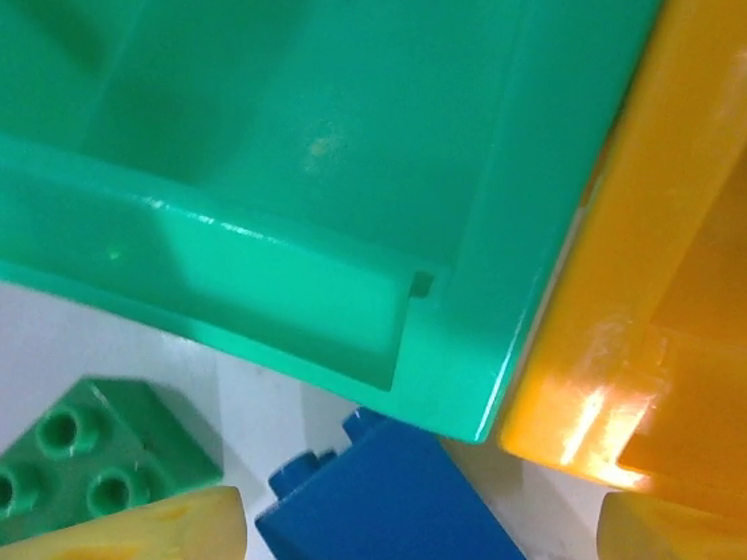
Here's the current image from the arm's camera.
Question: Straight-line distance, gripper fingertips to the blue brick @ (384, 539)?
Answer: About 0.4 inches from the blue brick @ (384, 539).

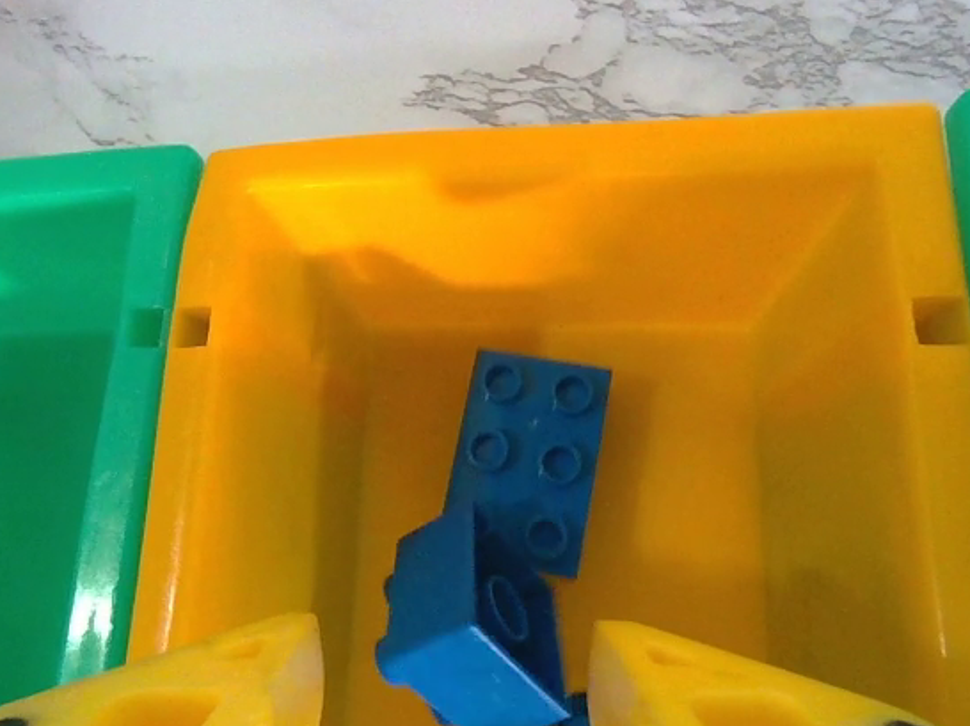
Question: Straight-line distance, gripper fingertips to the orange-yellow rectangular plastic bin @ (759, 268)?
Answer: About 3.7 inches from the orange-yellow rectangular plastic bin @ (759, 268).

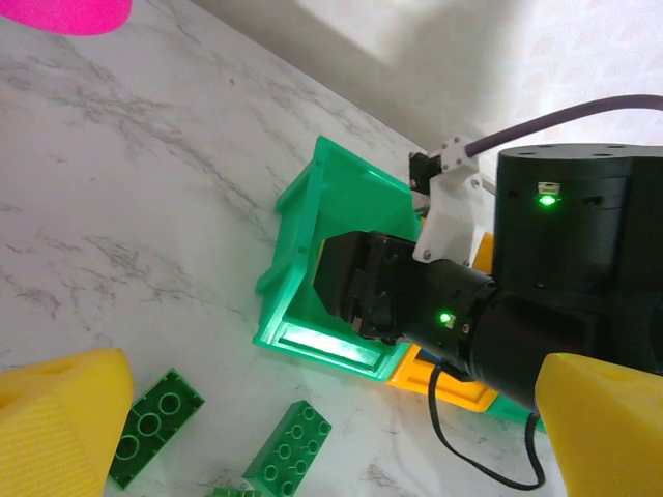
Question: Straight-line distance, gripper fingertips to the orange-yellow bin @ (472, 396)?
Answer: About 12.8 inches from the orange-yellow bin @ (472, 396).

